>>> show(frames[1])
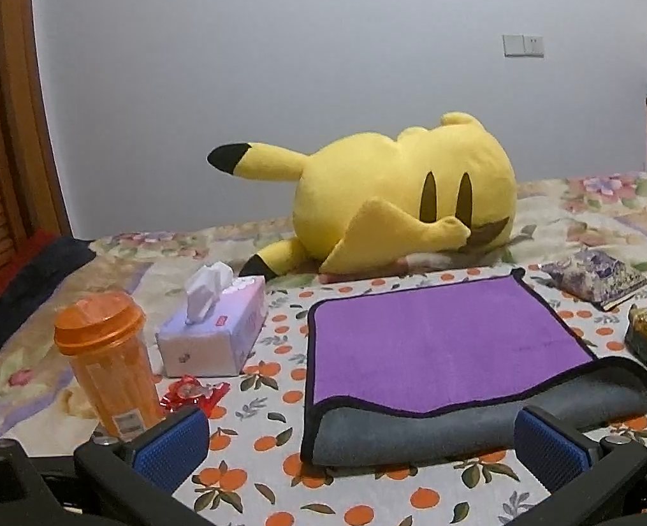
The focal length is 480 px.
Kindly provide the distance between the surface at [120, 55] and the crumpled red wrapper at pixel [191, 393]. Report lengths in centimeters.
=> Approximately 174.8 centimeters.
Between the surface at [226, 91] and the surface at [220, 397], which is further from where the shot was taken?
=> The surface at [226, 91].
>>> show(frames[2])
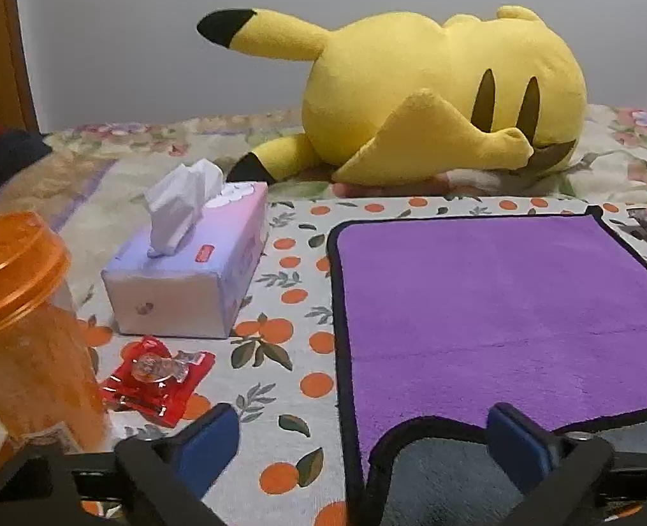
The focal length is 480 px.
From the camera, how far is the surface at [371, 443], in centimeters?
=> Approximately 24.1 centimeters.
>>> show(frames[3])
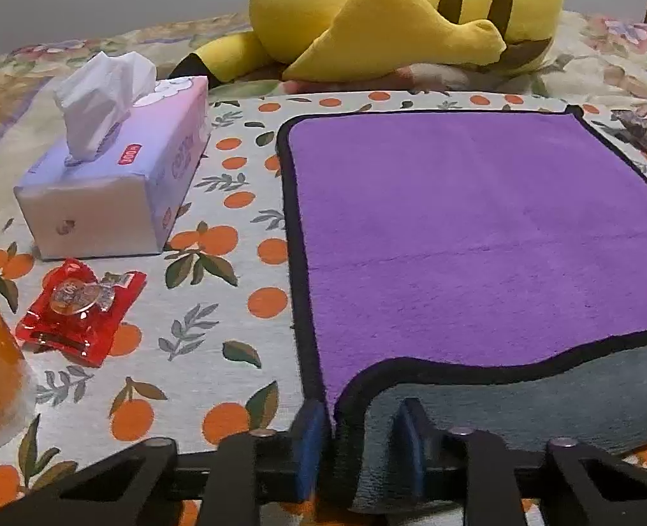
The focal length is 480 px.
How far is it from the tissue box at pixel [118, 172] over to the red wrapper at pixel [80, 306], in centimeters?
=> Approximately 7.4 centimeters.
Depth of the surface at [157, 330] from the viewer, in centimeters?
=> Approximately 22.8 centimeters.
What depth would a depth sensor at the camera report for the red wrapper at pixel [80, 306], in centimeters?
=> Approximately 22.1 centimeters.
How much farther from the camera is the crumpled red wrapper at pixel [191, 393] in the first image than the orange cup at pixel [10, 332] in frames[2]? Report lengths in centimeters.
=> 28.7 centimeters.
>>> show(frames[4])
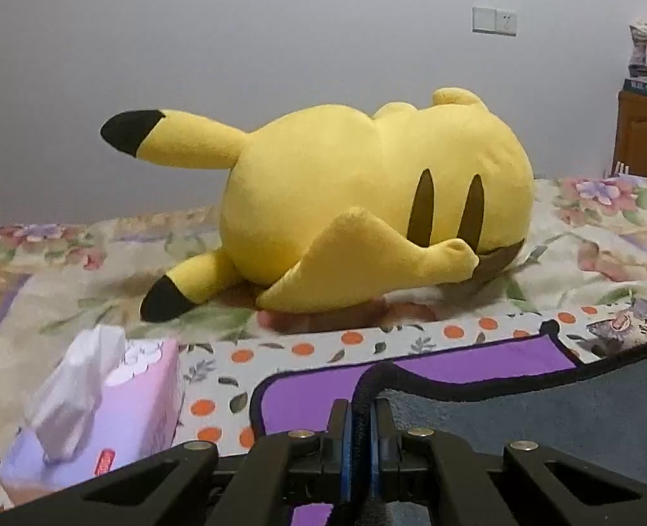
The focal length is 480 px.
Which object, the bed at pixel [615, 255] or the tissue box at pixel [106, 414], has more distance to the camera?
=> The bed.
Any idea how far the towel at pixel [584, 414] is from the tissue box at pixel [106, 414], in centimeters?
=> Approximately 27.7 centimeters.
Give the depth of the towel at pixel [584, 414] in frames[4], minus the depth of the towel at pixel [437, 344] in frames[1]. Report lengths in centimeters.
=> -30.6 centimeters.
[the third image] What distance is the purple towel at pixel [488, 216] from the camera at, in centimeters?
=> Approximately 28.6 centimeters.
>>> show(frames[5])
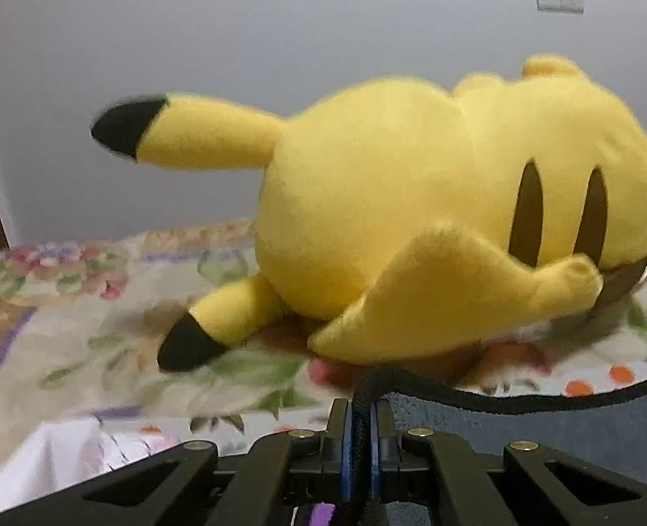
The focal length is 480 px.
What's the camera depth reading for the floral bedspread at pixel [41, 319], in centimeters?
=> Approximately 50.0 centimeters.
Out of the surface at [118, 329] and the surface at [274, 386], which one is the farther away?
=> The surface at [118, 329].
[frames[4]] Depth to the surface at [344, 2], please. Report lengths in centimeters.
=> Approximately 139.3 centimeters.
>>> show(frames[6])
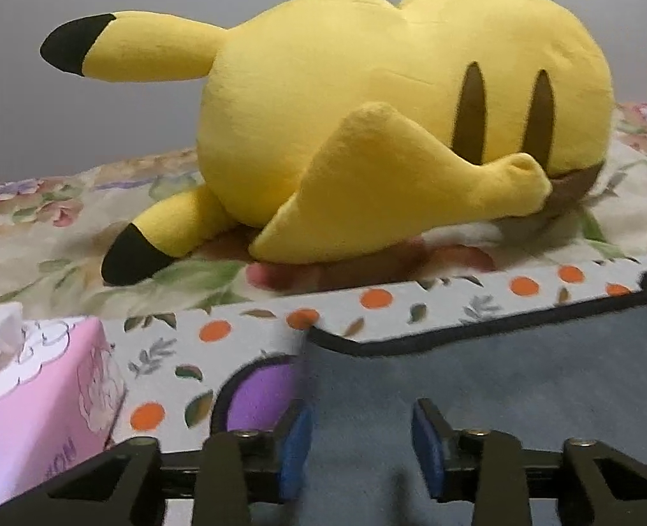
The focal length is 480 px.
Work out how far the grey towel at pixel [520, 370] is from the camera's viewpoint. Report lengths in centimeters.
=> Approximately 22.4 centimeters.
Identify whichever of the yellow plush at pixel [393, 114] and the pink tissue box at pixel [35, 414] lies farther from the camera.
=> The yellow plush.
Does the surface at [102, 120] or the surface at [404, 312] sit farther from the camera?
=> The surface at [102, 120].
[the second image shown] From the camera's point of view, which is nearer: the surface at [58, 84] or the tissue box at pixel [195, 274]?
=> The tissue box at pixel [195, 274].
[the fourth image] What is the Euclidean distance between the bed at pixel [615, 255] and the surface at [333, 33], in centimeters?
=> Approximately 116.0 centimeters.
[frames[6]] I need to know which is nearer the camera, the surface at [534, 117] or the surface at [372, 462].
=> The surface at [372, 462].
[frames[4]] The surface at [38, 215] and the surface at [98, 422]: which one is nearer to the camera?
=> The surface at [98, 422].
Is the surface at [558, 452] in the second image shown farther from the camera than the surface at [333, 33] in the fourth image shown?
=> No.
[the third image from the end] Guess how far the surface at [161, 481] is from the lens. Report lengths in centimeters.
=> Approximately 8.2 centimeters.
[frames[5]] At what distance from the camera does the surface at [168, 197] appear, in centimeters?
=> Approximately 148.7 centimeters.
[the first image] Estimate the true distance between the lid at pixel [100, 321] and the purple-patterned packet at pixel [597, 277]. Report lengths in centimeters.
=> Approximately 56.9 centimeters.
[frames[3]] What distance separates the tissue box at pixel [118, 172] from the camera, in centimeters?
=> Approximately 23.9 centimeters.
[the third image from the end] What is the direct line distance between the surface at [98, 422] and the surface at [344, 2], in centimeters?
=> Approximately 149.5 centimeters.
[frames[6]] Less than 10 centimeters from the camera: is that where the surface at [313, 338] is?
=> No.
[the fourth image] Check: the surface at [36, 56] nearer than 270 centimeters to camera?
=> Yes.
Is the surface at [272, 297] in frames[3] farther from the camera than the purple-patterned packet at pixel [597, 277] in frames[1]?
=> No.
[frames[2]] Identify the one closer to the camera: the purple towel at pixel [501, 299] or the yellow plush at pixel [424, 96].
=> The purple towel.
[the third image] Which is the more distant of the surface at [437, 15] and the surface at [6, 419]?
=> The surface at [437, 15].
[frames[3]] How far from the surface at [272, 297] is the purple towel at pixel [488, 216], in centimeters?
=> Approximately 14.4 centimeters.
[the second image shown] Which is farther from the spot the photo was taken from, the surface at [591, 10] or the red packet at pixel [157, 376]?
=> The surface at [591, 10].
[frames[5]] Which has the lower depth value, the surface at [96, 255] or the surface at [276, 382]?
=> The surface at [276, 382].
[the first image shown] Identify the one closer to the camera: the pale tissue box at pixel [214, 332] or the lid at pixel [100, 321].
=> The lid.
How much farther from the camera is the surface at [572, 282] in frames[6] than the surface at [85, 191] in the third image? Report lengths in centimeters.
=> 5.9 centimeters.
